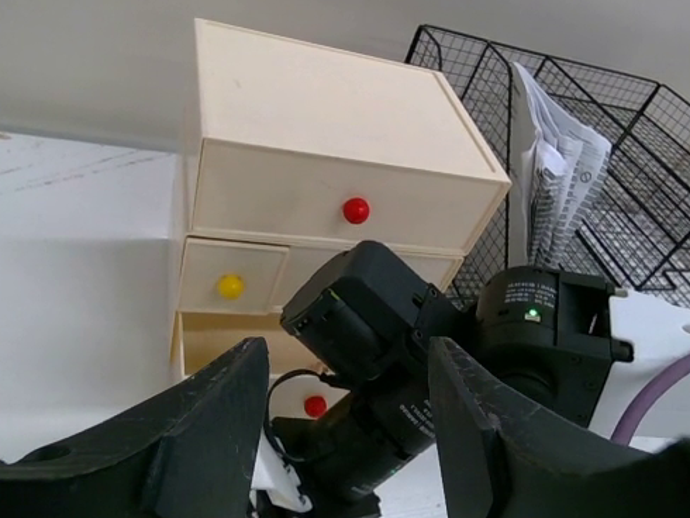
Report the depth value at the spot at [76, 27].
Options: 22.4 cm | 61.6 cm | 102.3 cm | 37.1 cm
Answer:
61.6 cm
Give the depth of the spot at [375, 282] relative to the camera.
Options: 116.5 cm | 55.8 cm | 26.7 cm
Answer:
26.7 cm
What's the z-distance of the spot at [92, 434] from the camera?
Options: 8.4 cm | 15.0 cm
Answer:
8.4 cm
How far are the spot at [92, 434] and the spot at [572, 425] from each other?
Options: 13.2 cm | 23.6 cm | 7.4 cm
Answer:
7.4 cm
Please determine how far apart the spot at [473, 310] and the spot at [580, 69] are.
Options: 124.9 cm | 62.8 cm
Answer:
62.8 cm
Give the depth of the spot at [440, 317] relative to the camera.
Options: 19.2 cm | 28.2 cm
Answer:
28.2 cm
